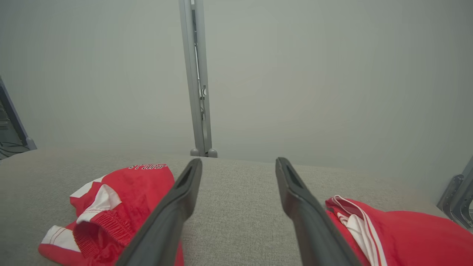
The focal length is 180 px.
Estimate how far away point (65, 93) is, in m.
0.773
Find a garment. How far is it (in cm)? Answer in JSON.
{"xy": [115, 200], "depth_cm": 23.6}
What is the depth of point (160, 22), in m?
0.599
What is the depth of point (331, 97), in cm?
58.4
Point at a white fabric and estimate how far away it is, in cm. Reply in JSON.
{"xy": [60, 237], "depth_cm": 20.5}
